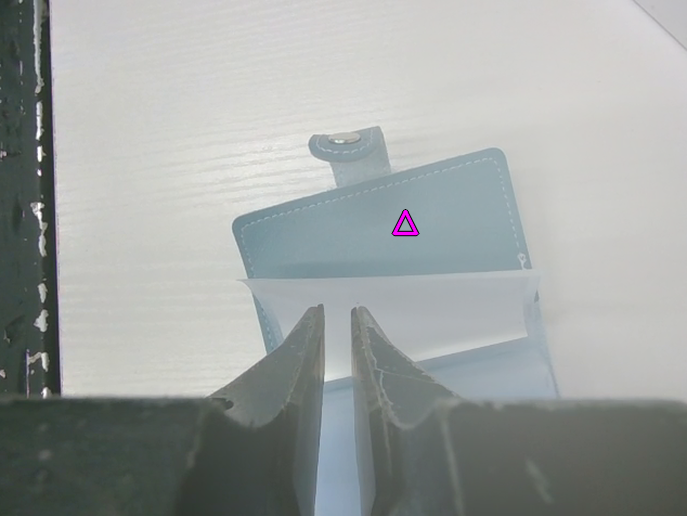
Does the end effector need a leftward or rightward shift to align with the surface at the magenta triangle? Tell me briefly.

Hmm, right.

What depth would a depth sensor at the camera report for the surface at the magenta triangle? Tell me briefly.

173mm.

